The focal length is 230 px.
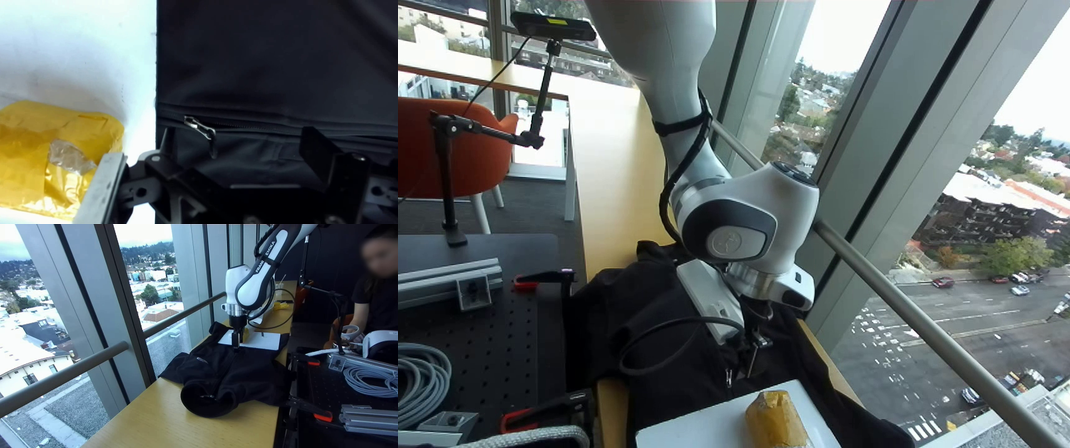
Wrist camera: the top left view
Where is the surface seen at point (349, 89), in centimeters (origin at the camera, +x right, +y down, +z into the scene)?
(11.4, -1.7, 17.6)

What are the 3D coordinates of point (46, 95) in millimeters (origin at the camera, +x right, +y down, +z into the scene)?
(-127, -13, 187)

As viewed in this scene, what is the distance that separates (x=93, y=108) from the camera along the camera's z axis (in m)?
0.19

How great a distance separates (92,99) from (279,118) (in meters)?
0.15

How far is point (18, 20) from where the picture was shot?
16.9cm

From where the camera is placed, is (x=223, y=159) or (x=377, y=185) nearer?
(x=377, y=185)

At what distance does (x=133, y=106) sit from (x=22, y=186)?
0.09m

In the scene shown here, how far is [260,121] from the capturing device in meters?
0.19

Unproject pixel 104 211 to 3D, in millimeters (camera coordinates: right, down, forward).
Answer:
(-34, 35, 81)

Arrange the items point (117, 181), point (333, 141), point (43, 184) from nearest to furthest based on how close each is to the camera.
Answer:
1. point (117, 181)
2. point (43, 184)
3. point (333, 141)

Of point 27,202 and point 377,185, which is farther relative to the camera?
point 27,202

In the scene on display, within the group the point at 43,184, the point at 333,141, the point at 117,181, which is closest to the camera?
the point at 117,181

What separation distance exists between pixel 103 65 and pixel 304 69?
0.15 meters

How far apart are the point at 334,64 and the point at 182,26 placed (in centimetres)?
11.6

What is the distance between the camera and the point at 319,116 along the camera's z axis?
0.18 metres

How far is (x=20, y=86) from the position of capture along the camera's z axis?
18.6 cm

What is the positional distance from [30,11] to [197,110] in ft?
0.47

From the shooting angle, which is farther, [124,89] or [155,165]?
[124,89]

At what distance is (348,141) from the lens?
7.51 inches

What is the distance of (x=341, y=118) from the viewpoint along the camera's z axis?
0.603 ft

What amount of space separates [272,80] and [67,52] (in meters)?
0.16

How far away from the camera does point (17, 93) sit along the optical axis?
0.617 feet

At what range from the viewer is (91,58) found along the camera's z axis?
0.575 ft
